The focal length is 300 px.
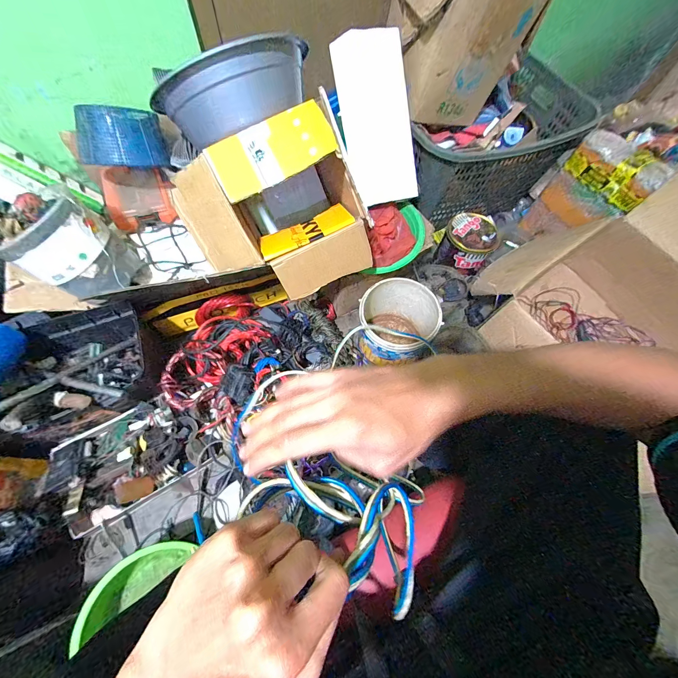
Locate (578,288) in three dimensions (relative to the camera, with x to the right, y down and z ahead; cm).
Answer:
(70.4, -14.8, 87.6)

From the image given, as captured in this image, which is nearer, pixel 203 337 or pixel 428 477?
pixel 428 477

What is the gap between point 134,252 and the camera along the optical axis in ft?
2.168

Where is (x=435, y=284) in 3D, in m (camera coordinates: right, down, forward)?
(0.264, -0.147, 0.812)

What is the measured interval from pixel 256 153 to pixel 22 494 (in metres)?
0.801

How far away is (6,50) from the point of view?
54.6 cm

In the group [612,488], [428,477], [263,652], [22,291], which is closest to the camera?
[263,652]

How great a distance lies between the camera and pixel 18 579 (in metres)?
0.482

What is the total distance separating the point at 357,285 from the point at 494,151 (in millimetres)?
580

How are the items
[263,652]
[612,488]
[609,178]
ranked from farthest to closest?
1. [609,178]
2. [612,488]
3. [263,652]

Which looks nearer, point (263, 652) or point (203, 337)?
point (263, 652)

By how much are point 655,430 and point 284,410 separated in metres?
0.297

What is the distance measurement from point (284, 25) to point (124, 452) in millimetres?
1119

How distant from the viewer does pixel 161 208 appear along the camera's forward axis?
2.342 ft

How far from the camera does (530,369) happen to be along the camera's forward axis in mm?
250

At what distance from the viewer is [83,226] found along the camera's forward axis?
1.752ft

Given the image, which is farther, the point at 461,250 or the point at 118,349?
the point at 461,250

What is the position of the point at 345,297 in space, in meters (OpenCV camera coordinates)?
(0.017, -0.111, 0.787)

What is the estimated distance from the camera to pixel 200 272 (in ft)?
2.259

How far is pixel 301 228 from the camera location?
0.607 m

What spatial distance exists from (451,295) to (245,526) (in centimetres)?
75.0

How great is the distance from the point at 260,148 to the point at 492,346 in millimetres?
640

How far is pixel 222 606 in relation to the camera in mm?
149
